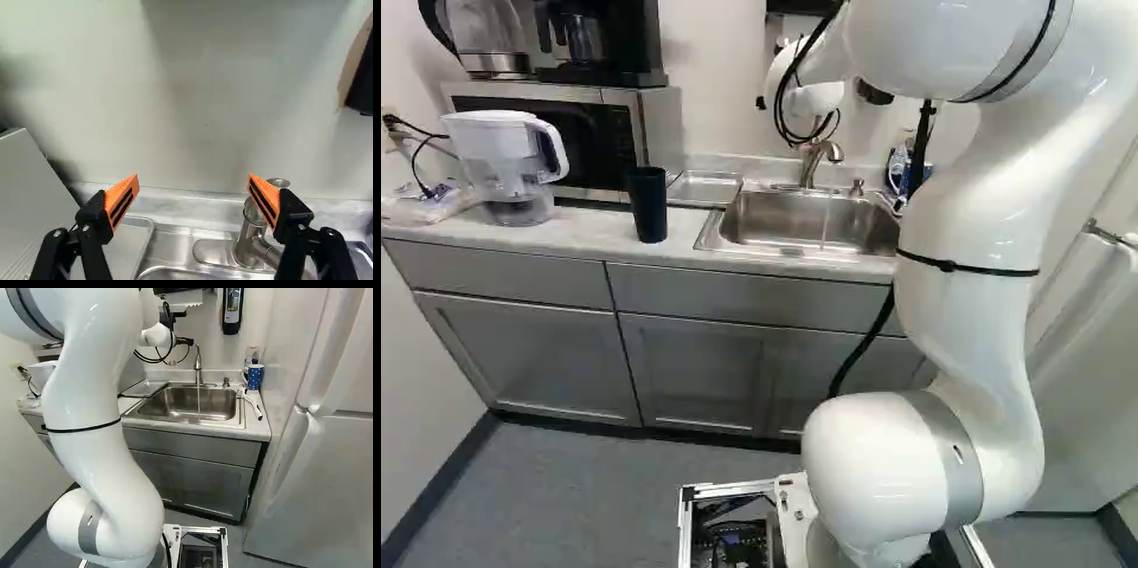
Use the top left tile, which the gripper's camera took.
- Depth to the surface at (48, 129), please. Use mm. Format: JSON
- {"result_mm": 370}
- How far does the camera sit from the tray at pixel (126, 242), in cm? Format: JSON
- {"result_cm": 38.3}
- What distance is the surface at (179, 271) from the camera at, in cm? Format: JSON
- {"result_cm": 32.5}
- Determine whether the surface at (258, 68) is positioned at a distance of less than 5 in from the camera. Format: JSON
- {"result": false}
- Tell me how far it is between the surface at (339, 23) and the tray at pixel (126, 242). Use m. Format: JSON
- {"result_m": 0.633}
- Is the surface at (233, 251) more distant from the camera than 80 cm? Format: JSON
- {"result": false}
